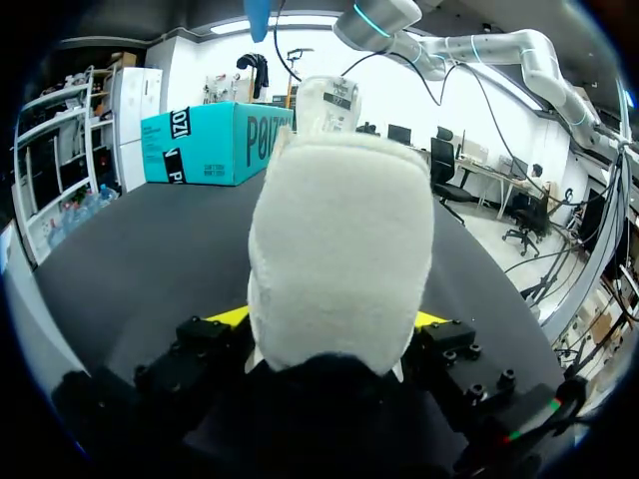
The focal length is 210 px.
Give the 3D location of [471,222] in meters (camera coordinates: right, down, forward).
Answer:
(1.994, -0.169, 2.334)

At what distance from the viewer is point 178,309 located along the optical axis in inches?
4.94

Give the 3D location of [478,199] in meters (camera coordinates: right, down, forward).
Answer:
(2.842, -0.652, 3.067)

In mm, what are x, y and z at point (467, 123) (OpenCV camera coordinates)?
(2347, -1820, 2481)

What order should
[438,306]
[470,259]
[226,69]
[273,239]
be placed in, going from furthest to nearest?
1. [226,69]
2. [470,259]
3. [438,306]
4. [273,239]

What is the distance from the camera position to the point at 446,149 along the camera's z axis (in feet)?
6.719

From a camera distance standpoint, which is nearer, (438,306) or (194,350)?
(194,350)

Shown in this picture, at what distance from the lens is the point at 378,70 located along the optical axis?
232.0 cm

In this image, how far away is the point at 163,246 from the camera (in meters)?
0.185

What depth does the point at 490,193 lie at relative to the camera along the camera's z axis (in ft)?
9.652

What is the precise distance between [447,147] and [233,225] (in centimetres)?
261.6

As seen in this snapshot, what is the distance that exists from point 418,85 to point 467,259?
11.020 feet

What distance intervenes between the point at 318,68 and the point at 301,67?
0.822 ft

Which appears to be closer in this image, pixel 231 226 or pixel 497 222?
pixel 231 226

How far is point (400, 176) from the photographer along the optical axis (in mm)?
48

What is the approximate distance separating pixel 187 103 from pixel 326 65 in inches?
92.38

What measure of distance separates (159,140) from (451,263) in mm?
565

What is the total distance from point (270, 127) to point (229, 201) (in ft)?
0.859

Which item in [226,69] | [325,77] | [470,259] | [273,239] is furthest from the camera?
[226,69]

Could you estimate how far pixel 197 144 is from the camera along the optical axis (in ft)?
1.041

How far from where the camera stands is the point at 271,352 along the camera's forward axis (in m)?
0.058

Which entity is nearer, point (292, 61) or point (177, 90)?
point (292, 61)

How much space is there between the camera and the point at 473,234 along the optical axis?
6.613 ft
